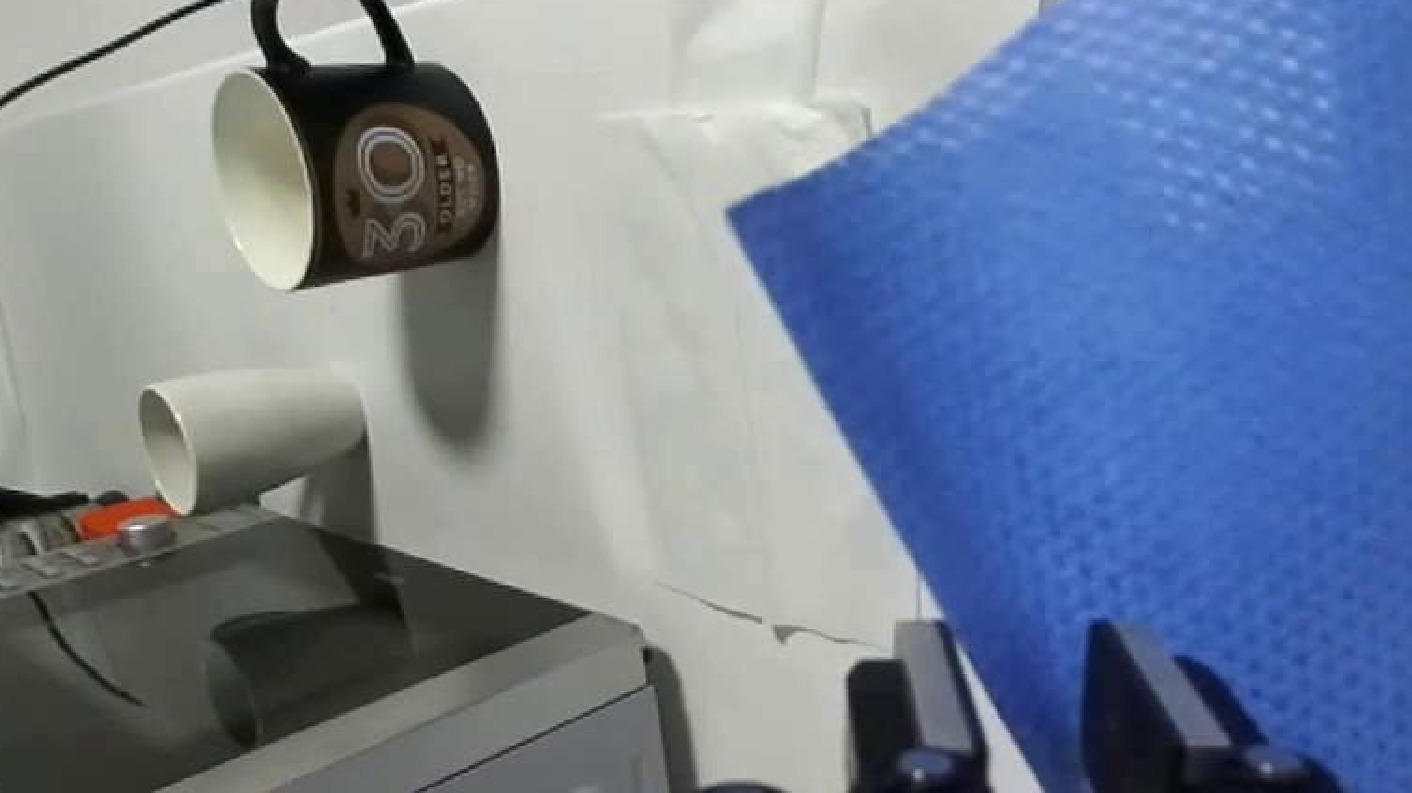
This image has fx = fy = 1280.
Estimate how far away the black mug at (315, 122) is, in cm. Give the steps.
Real size: about 11.1 cm
Edge pixels: (213, 141), (471, 94)
Apparent size = sqrt((471 - 213)^2 + (141 - 94)^2) = 262 px
Depth = focal length * real size / apparent size = 1280 * 11.1 / 262 = 54.2 cm
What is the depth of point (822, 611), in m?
0.491
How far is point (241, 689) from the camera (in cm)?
54.3
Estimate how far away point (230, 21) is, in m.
1.255
